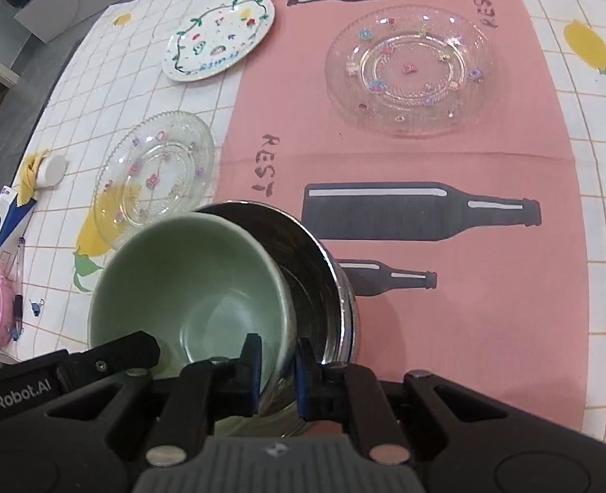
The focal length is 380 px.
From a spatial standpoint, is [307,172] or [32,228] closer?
[307,172]

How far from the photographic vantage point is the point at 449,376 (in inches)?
8.71

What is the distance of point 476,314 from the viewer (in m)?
0.228

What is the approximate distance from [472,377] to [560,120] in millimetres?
210

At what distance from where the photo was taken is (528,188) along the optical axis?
23.8 cm

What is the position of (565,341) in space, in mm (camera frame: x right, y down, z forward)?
(173, 60, 201)

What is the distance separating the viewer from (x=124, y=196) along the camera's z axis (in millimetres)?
360

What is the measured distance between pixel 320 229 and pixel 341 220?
0.054 feet

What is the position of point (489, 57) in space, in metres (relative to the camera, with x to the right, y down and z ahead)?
(0.166, -0.166, 0.276)

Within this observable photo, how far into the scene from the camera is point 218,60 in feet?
1.222

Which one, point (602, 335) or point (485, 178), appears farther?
point (485, 178)

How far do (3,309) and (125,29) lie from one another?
462mm

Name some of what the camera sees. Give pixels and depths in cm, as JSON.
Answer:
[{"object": "pink cloth", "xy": [513, 157], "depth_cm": 24.8}]

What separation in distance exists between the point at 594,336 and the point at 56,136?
66.2cm

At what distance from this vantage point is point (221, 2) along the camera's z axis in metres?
0.406

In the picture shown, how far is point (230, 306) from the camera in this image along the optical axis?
0.573ft

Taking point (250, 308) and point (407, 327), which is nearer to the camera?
point (250, 308)

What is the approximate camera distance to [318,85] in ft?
1.058
